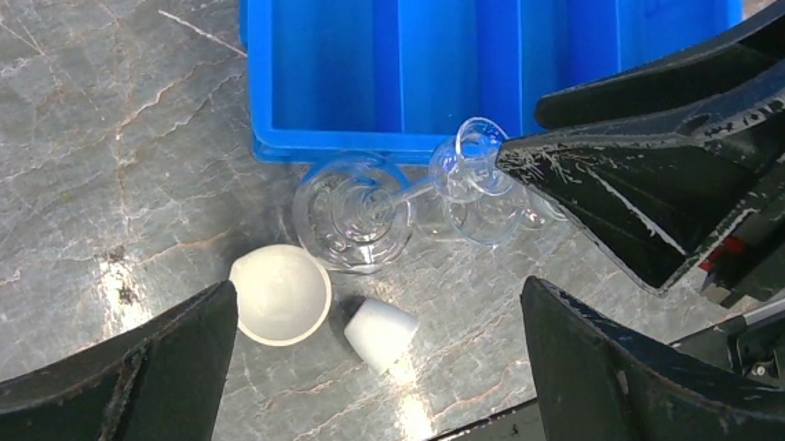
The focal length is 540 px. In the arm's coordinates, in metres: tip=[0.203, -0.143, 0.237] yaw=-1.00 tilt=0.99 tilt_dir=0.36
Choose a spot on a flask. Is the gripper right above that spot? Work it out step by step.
Flask: pixel (351, 215)
Going straight down, the gripper lands at: (286, 280)
Error right in the image ≈ 0.033 m
Error up in the image ≈ 0.039 m
Image right, in the arm's axes = (cos(yaw), sin(yaw)) = (cos(-1.00), sin(-1.00)) = (0.540, -0.841)
Image up, in the arm's axes = (-sin(yaw), cos(yaw)) = (0.841, 0.540)
Move = error right × image right + error up × image up = 0.033 × (0.540, -0.841) + 0.039 × (0.841, 0.540) = (0.051, -0.007) m
Target = tip + move = (0.203, -0.143) + (0.051, -0.007) = (0.254, -0.150) m
Distance to move = √(0.051² + (-0.007)²) = 0.051 m
Lined up (within 0.02 m)? 0.051 ≥ 0.02, so no
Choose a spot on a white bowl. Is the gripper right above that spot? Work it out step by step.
White bowl: pixel (283, 294)
Going straight down, the gripper lands at: (286, 280)
Error right in the image ≈ -0.002 m
Error up in the image ≈ -0.009 m
Image right, in the arm's axes = (cos(yaw), sin(yaw)) = (cos(-1.00), sin(-1.00)) = (0.540, -0.841)
Image up, in the arm's axes = (-sin(yaw), cos(yaw)) = (0.841, 0.540)
Move = error right × image right + error up × image up = -0.002 × (0.540, -0.841) + (-0.009) × (0.841, 0.540) = (-0.009, -0.003) m
Target = tip + move = (0.203, -0.143) + (-0.009, -0.003) = (0.194, -0.146) m
Distance to move = √((-0.009)² + (-0.003)²) = 0.009 m
Lined up (within 0.02 m)? 0.009 < 0.02, so yes
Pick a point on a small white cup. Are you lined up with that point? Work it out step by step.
Small white cup: pixel (380, 335)
Going straight down, the gripper lands at: (286, 280)
Error right in the image ≈ 0.058 m
Error up in the image ≈ -0.036 m
Image right, in the arm's axes = (cos(yaw), sin(yaw)) = (cos(-1.00), sin(-1.00)) = (0.540, -0.841)
Image up, in the arm's axes = (-sin(yaw), cos(yaw)) = (0.841, 0.540)
Move = error right × image right + error up × image up = 0.058 × (0.540, -0.841) + (-0.036) × (0.841, 0.540) = (0.001, -0.068) m
Target = tip + move = (0.203, -0.143) + (0.001, -0.068) = (0.204, -0.211) m
Distance to move = √(0.001² + (-0.068)²) = 0.068 m
Lined up (within 0.02 m)? 0.068 ≥ 0.02, so no
